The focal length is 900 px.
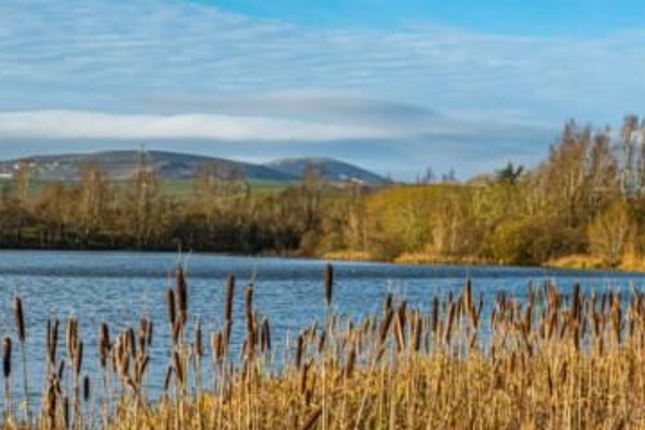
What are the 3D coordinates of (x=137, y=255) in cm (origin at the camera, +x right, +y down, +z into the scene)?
(-1459, 317, 7240)

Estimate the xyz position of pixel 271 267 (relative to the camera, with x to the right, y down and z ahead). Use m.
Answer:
(-2.92, 3.05, 52.53)

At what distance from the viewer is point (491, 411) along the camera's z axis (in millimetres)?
5011

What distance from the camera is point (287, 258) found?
232 feet

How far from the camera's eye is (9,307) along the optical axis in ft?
72.1

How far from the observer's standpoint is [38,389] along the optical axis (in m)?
10.0

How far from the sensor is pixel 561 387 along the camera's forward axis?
18.7 feet

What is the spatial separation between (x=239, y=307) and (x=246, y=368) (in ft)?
61.1

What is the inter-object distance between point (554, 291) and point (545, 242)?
174 ft

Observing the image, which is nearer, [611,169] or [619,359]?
[619,359]

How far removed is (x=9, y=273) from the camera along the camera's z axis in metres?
40.4

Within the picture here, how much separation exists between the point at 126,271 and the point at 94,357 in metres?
32.9

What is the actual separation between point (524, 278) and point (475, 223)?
22.0m

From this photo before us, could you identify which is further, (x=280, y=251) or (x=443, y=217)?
(x=280, y=251)

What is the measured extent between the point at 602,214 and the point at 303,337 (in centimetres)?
5802

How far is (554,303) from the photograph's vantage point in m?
5.92

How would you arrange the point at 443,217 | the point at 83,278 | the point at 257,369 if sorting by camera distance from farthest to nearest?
the point at 443,217, the point at 83,278, the point at 257,369

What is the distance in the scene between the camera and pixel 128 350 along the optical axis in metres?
3.98

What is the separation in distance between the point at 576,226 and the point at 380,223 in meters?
14.2

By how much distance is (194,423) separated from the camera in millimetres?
4965

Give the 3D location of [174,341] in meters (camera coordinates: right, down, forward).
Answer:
(-0.59, 0.51, 3.67)

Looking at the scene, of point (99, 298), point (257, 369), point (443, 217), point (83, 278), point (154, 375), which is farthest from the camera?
point (443, 217)

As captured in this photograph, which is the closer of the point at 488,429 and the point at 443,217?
the point at 488,429
